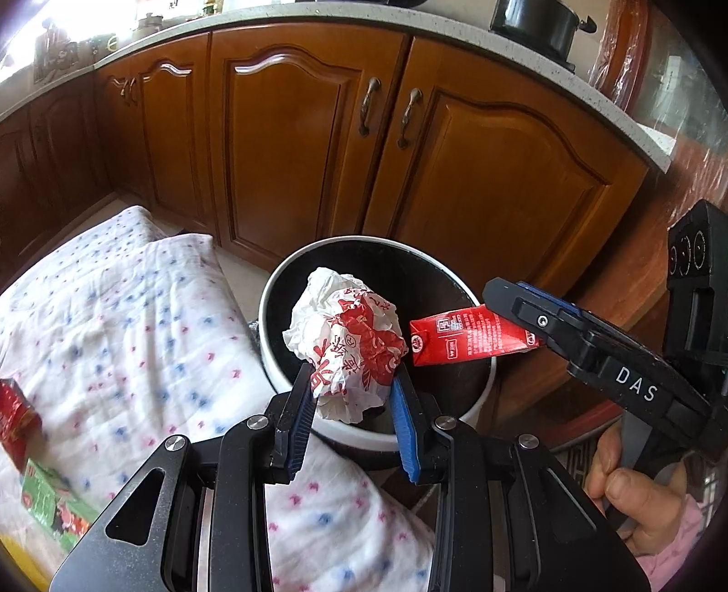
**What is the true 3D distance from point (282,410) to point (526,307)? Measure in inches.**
4.6 in

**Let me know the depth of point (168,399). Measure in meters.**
0.158 m

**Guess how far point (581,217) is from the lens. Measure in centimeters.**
36.8 cm

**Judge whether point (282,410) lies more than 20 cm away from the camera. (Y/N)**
N

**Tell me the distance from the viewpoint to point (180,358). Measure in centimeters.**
18.0 cm

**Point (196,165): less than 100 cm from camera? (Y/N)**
Y

